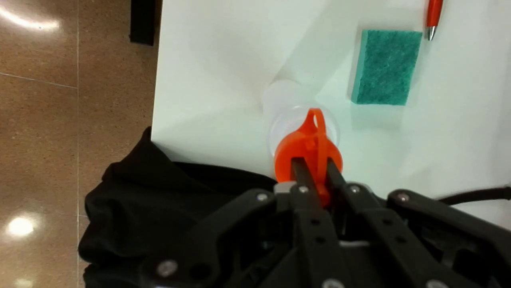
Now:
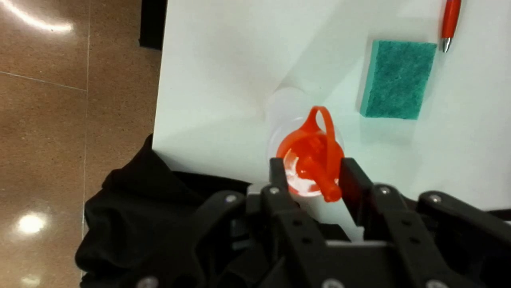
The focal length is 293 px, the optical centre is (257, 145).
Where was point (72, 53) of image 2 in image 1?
[61, 50]
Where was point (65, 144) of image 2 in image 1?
[57, 142]
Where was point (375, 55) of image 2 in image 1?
[364, 44]
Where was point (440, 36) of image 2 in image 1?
[425, 24]
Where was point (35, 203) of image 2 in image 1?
[28, 202]
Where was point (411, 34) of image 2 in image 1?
[398, 23]
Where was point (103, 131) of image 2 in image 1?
[95, 129]
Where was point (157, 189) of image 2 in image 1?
[158, 179]
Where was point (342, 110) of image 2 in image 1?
[334, 98]
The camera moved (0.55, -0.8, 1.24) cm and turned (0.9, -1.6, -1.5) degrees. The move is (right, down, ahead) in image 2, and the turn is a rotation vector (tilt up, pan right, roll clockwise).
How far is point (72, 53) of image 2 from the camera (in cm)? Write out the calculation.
Same point in image 1: (61, 50)
Lens distortion: small
With the camera's turn undone = (61, 50) rotated by (-0.9, 1.6, 1.5) degrees = (76, 52)
Parallax in x = 76 - 72 = 4 px, too small to triangulate
Depth ~ 102.4 cm
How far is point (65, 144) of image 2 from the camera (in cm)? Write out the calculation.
Same point in image 1: (57, 142)
Lens distortion: small
With the camera's turn undone = (57, 142) rotated by (-0.9, 1.6, 1.5) degrees = (69, 142)
Parallax in x = 69 - 65 = 4 px, too small to triangulate
Depth ~ 113.4 cm
